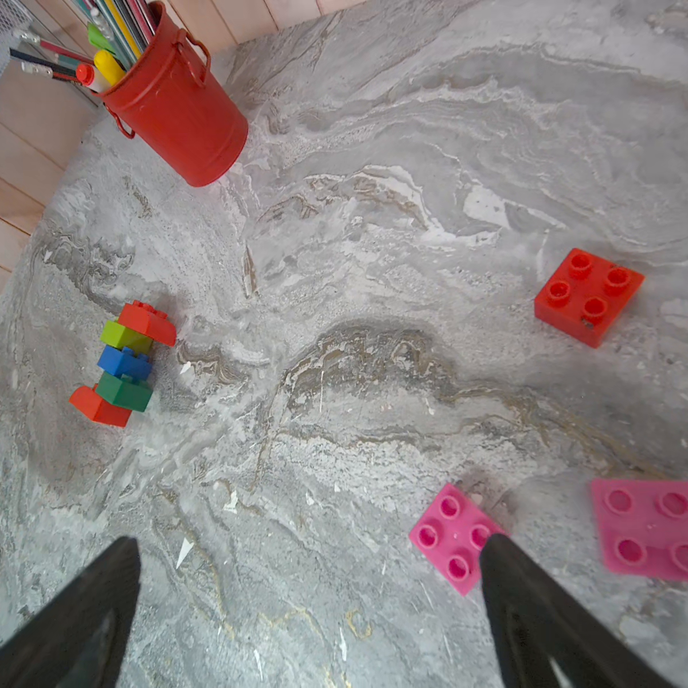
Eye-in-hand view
### how far is the pink lego brick near <653, 531> off the gripper centerline, left or right?
1. 12.8 cm to the right
2. 12.8 cm to the left
1

### Looking at this frame, how far are the fingertips from the dark green brick near <130, 395>?
1. 12.6 cm
2. 18.8 cm
3. 28.2 cm
4. 8.4 cm
3

### What distance is the pink lego brick near <653, 531> from the camera at?
1. 23.2 cm
2. 14.5 cm
3. 37.0 cm
4. 9.1 cm
2

